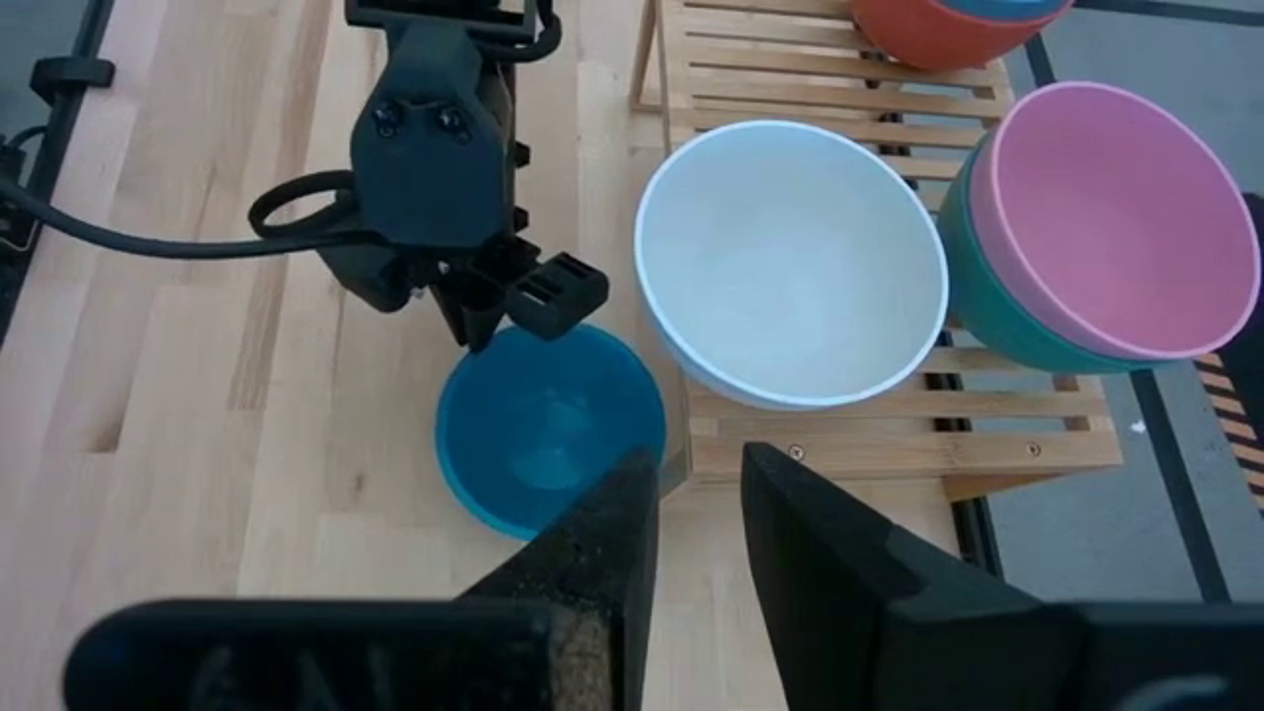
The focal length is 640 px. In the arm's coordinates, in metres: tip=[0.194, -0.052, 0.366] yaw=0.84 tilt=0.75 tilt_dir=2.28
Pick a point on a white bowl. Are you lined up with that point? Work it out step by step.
White bowl: at (790, 257)
Spot straight below the gripper: (589, 581)
Gap right in the image ≈ 0.095 m
Gap up in the image ≈ 0.158 m
Image right, in the arm's axes = (cos(yaw), sin(yaw)) = (cos(0.84), sin(0.84)) = (0.667, 0.745)
Image up, in the arm's axes = (-sin(yaw), cos(yaw)) = (-0.745, 0.667)
Move = gap right × image right + gap up × image up = 0.095 × (0.667, 0.745) + 0.158 × (-0.745, 0.667) = (-0.054, 0.176) m
Target = tip + move = (0.194, -0.052) + (-0.054, 0.176) = (0.140, 0.124) m
Length of the move = √((-0.054)² + 0.176²) = 0.184 m
Lined up (within 0.02 m)? 0.184 ≥ 0.02, so no
